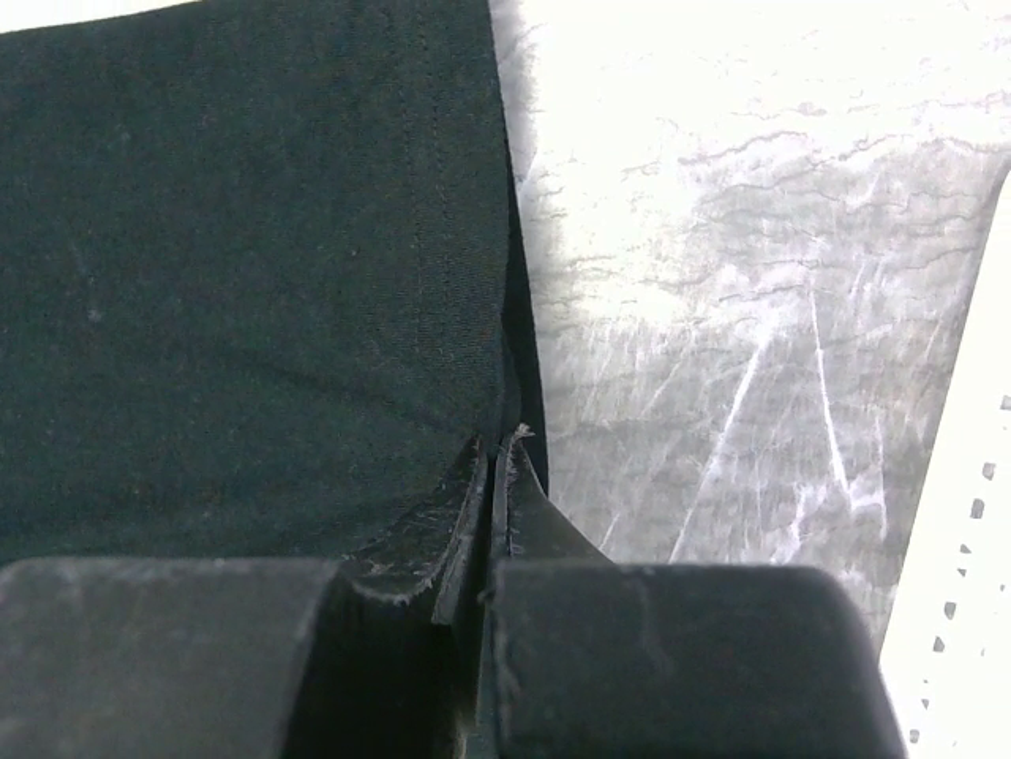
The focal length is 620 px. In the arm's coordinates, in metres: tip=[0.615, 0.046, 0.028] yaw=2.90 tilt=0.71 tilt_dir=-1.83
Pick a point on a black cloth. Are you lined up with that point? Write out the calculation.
Black cloth: pixel (261, 241)
Going straight down, the gripper lands at: (496, 444)
Error right in the picture: about -0.055 m
Error up in the picture: about 0.050 m
Picture right, in the arm's axes = (cos(yaw), sin(yaw)) = (cos(2.90), sin(2.90)) = (-0.971, 0.239)
Picture up, in the arm's axes = (-sin(yaw), cos(yaw)) = (-0.239, -0.971)
Move = error right * picture right + error up * picture up = -0.055 * (-0.971, 0.239) + 0.050 * (-0.239, -0.971) = (0.041, -0.062) m
New position = tip + move = (0.615, 0.046) + (0.041, -0.062) = (0.656, -0.016) m
Length of the move = sqrt(0.041^2 + (-0.062)^2) = 0.074 m
Lined up (within 0.02 m)? 0.074 >= 0.02, so no
